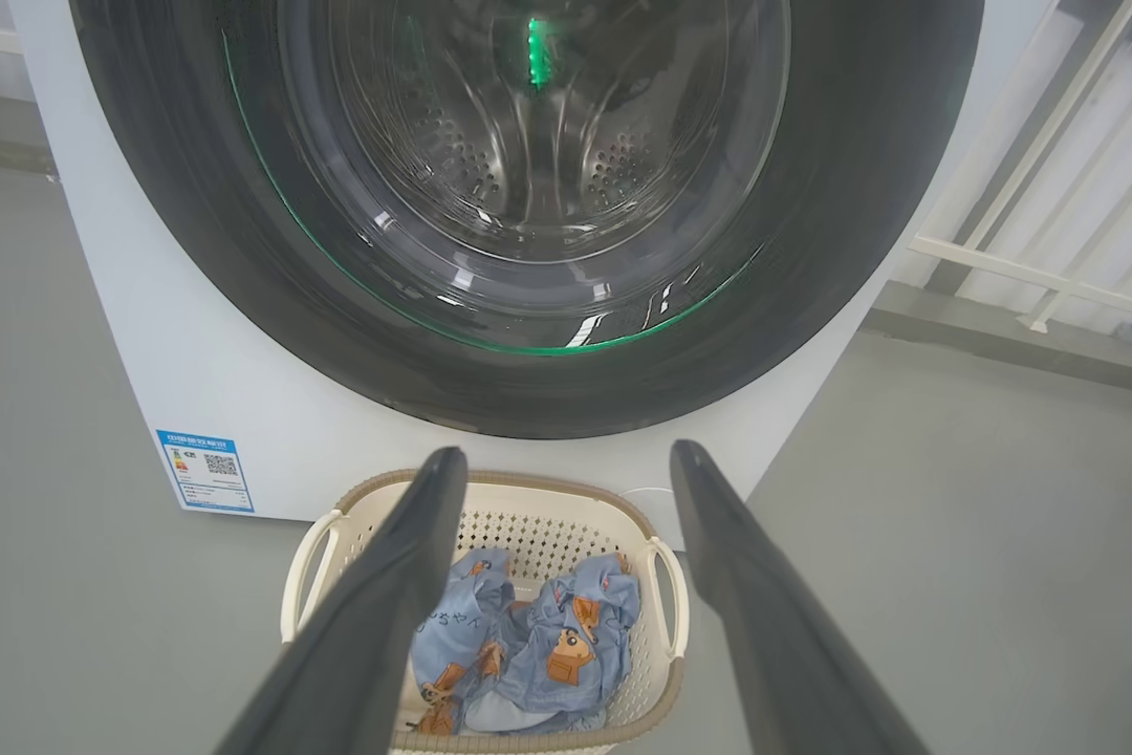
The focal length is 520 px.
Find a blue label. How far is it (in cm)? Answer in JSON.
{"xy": [207, 470], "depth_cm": 47.7}
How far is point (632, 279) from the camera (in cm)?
40.2
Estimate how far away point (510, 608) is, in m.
0.49
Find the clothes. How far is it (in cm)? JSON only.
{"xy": [541, 651], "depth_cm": 44.7}
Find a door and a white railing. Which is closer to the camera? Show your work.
Door: at (845, 252), depth ≈ 34.0 cm
White railing: at (1065, 283), depth ≈ 126.2 cm
Depths: 34.0 < 126.2
Closer to the camera: door
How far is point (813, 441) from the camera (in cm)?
86.3
